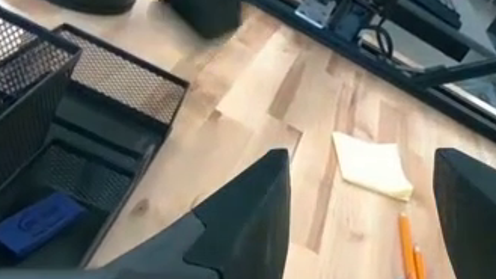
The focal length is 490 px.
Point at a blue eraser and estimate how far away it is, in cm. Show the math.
Location: (41, 220)
Edges: (4, 244), (75, 201)
Size in the image = √((75 - 4)² + (244 - 201)²) = 83 px
True size ≈ 4.3 cm
Distance from the camera = focal length × true size / size in the image = 490 × 4.3 / 83 = 25.4 cm
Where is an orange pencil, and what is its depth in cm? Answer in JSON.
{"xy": [410, 275], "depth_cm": 39.3}
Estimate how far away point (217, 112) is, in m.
0.458
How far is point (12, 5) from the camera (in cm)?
43.3
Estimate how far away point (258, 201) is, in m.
0.077
